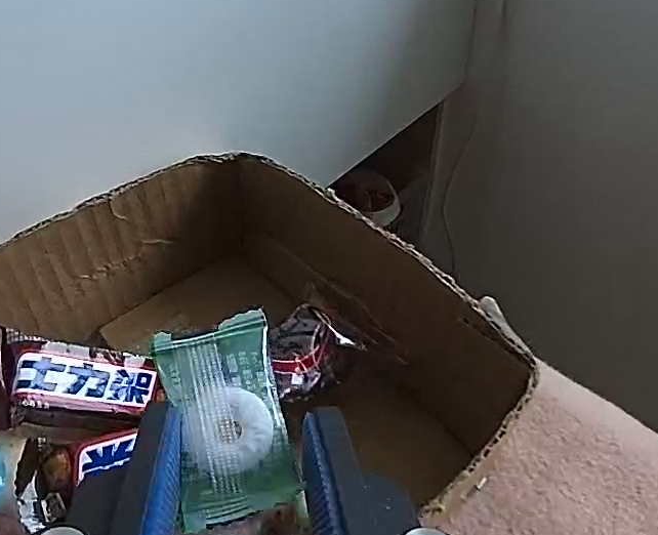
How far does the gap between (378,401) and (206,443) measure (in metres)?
0.138

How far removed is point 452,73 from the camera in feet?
2.195

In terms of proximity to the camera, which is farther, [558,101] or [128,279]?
[558,101]

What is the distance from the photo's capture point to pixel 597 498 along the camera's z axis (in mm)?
222

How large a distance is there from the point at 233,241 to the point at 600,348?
0.624 meters

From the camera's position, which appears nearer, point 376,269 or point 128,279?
point 376,269

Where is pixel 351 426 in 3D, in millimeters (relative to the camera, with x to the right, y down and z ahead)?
(9, 61, 240)

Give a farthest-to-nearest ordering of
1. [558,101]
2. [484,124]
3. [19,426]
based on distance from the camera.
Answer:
[484,124]
[558,101]
[19,426]

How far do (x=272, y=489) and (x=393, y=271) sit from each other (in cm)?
12.5

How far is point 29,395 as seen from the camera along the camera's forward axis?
0.611 ft

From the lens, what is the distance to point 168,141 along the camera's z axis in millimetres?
375

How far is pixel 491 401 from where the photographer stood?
0.212 meters

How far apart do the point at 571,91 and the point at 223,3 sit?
0.412 meters

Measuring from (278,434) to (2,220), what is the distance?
0.247 m

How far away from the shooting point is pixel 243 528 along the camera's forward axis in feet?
0.536

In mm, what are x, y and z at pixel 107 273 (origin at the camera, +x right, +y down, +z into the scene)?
(-94, 2, 256)

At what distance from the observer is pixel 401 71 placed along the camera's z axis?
0.574m

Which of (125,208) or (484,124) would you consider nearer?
(125,208)

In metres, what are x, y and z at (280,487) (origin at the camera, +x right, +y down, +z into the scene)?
(-0.009, 0.043, 0.118)

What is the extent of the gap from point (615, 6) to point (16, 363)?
0.587m

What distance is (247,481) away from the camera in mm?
117

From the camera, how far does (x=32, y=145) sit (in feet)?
0.962

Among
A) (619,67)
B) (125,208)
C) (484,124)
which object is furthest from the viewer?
(484,124)
